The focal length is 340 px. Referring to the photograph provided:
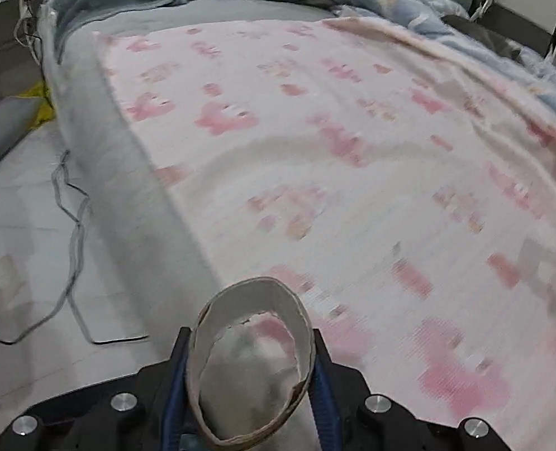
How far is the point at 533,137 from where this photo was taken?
34.0cm

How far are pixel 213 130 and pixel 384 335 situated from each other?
0.719 ft

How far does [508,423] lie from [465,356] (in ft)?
0.163

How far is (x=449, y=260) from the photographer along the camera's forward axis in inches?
8.35

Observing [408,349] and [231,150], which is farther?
[231,150]

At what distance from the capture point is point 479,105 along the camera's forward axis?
0.377m

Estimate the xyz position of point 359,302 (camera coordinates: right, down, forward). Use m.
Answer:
(0.046, 0.042, 0.187)

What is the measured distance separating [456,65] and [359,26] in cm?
23.5

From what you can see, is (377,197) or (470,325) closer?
(470,325)

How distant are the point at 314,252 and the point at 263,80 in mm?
248

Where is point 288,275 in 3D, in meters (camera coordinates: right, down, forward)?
(0.006, 0.029, 0.199)

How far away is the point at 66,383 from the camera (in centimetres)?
49.1

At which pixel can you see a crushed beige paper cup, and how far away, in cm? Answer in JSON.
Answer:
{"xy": [251, 372], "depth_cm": 17.7}

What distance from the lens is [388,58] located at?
0.507 meters

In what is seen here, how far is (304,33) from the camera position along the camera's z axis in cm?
54.6

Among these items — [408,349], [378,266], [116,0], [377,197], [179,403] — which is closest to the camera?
[179,403]

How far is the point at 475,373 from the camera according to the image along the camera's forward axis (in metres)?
0.156

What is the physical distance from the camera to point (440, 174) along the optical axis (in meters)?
0.284
